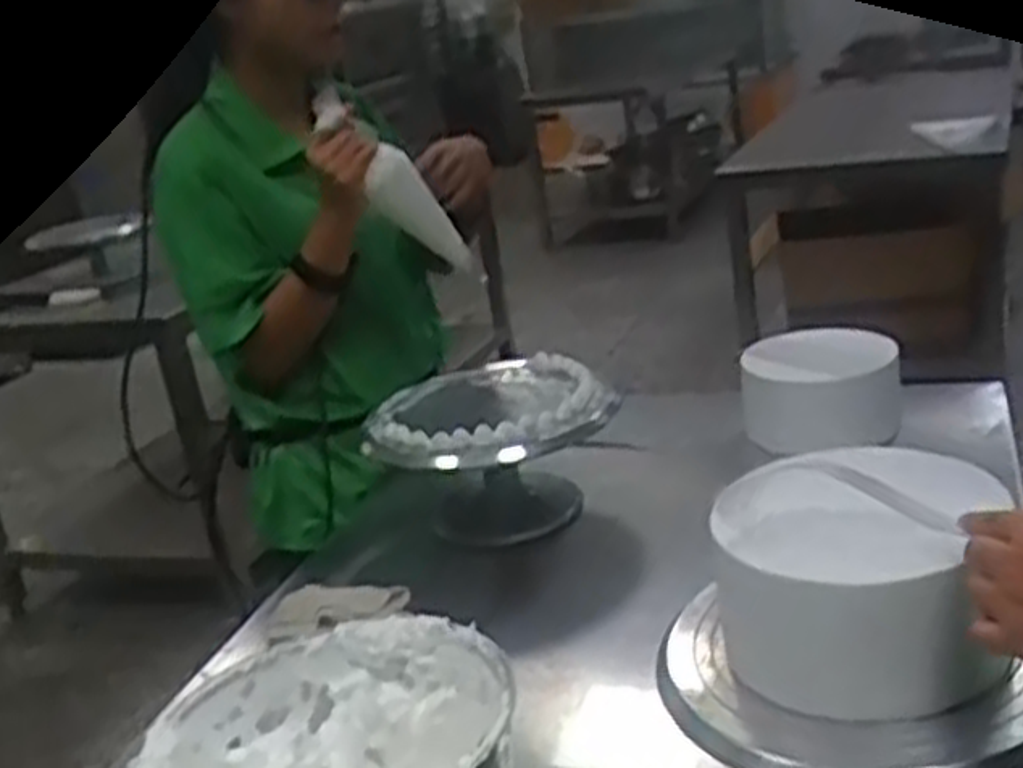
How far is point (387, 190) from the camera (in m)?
1.21
